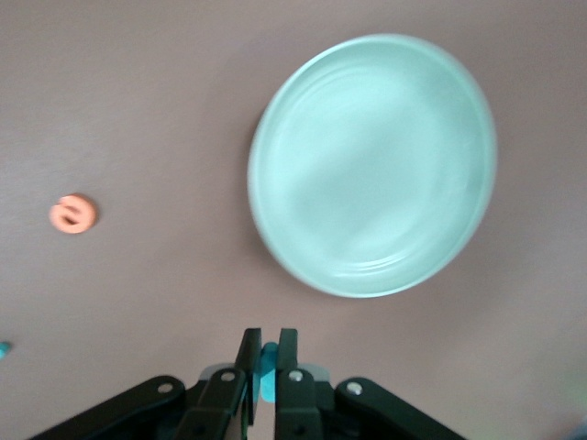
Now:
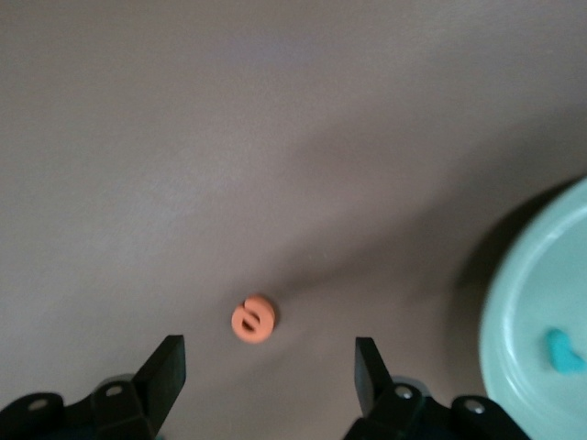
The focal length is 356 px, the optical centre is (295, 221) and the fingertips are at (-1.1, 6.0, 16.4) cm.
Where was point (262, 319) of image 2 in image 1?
[82, 216]
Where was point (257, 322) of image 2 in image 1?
[76, 217]
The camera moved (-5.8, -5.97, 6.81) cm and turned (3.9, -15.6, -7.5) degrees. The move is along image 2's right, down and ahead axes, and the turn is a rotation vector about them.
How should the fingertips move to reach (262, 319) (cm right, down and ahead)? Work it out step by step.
Same point in image 1: (82, 216)
Lens distortion: small
With the camera's turn undone = (82, 216) rotated by (-3.9, 15.6, 7.5) degrees = (198, 221)
Shift in y = 221 - 319 = -98 px
Pixels from centre = 221 - 221 = 0 px
Depth = (focal length * move down - pixels from centre * move ahead) / shift = (356 * (-5.97) - 0 * 6.81) / (-98) = (-2125.32 - 0) / (-98) = -2125.32 / (-98) = 21.7 cm
Right of the camera = (x - centre x) * depth / focal length = (262 - 295) * 21.7 / 356 = -2.0 cm
Down from the camera = (y - centre y) * depth / focal length = (319 - 221) * 21.7 / 356 = 6.0 cm
From the fingertips = (right, down, depth) - fingertips = (-2.0, 6.0, 21.7) - (-1.1, 6.0, 16.4) = (-0.9, 0.0, 5.3) cm
Between the fingers? no
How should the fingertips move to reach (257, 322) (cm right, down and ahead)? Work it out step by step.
Same point in image 1: (76, 217)
Lens distortion: small
With the camera's turn undone = (76, 217) rotated by (-3.9, 15.6, 7.5) degrees = (193, 221)
Shift in y = 221 - 322 = -101 px
Pixels from centre = 221 - 221 = 0 px
Depth = (focal length * move down - pixels from centre * move ahead) / shift = (356 * (-5.97) - 0 * 6.81) / (-101) = (-2125.32 - 0) / (-101) = -2125.32 / (-101) = 21.0 cm
Right of the camera = (x - centre x) * depth / focal length = (257 - 295) * 21.0 / 356 = -2.2 cm
Down from the camera = (y - centre y) * depth / focal length = (322 - 221) * 21.0 / 356 = 6.0 cm
From the fingertips = (right, down, depth) - fingertips = (-2.2, 6.0, 21.0) - (-1.1, 6.0, 16.4) = (-1.1, 0.0, 4.6) cm
Between the fingers? no
